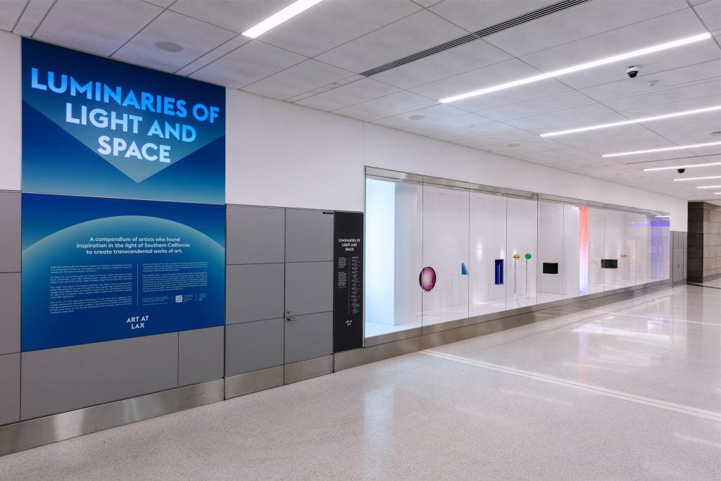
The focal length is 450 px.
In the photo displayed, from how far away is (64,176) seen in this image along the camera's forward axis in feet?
15.1

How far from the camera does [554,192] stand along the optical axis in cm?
1216

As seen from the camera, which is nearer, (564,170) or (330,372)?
(330,372)

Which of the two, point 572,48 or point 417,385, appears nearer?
point 572,48

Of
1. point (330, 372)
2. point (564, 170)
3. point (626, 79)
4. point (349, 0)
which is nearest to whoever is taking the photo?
point (349, 0)

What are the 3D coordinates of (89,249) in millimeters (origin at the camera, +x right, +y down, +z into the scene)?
(-2862, 97, 4727)

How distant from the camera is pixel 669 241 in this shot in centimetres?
1909

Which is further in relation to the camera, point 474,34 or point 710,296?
point 710,296

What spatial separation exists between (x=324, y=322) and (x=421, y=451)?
9.37 ft

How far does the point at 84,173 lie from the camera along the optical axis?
4699 mm

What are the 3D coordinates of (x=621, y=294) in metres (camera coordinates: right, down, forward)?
(9.21, 1.89, 15.82)

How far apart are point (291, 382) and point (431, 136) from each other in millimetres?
5148

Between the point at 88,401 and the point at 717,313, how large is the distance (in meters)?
15.6

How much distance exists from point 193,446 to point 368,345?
3.51 meters

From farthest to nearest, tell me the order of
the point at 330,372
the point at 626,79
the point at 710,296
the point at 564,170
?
the point at 710,296 > the point at 564,170 > the point at 330,372 > the point at 626,79

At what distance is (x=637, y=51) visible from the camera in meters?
4.65

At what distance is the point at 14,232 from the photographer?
4328mm

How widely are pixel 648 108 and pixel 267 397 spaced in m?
6.85

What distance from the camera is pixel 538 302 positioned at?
11820mm

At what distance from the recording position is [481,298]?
11.8m

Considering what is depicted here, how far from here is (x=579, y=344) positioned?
8.96 m

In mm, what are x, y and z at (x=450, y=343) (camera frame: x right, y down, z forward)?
(1812, 2059, 8977)

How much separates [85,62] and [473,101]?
4822mm
